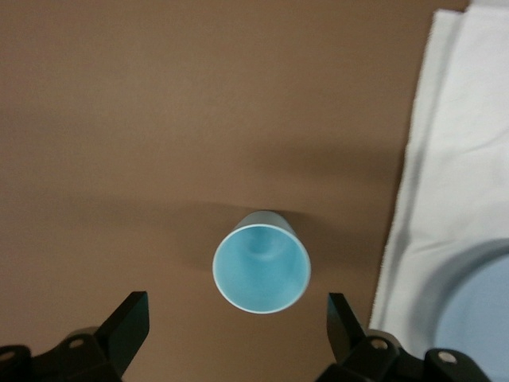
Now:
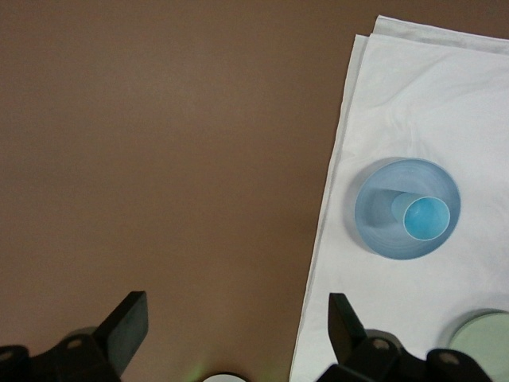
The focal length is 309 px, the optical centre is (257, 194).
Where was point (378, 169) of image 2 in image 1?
[477, 263]
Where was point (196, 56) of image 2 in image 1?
[129, 66]
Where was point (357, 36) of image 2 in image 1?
[441, 10]
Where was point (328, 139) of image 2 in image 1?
[383, 210]
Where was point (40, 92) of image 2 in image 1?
out of view
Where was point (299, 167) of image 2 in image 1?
[329, 260]
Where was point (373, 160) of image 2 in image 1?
[466, 244]
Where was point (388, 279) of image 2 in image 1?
out of view
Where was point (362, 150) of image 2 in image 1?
[446, 227]
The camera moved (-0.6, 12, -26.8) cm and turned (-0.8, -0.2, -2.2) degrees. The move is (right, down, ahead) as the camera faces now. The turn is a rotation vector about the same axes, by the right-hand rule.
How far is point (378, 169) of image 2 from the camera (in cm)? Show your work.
In image 1: (477, 263)
Lens distortion: small
With the camera's turn undone = (477, 263) rotated by (0.8, 0.2, 2.2) degrees = (475, 267)
Disparity in y = 267 - 169 = 98 px
Pixels from centre = 267 - 194 = 73 px
Depth = (focal length * move down - pixels from centre * move ahead) / disparity = (309 * 12 - 73 * (-26.8)) / 98 = (3708 - (-1956.4)) / 98 = 5664.4 / 98 = 57.8 cm
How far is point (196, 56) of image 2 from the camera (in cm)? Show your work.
In image 1: (129, 66)
Lens distortion: small
With the camera's turn undone = (129, 66) rotated by (0.8, 0.2, 2.2) degrees = (135, 56)
Disparity in x = 135 - 196 = -61 px
Pixels from centre = 135 - 257 = -122 px
Depth = (focal length * move right - pixels from centre * move ahead) / disparity = (309 * (-0.6) - (-122) * (-26.8)) / (-61) = (-185.4 - 3269.6) / (-61) = -3455 / (-61) = 56.6 cm
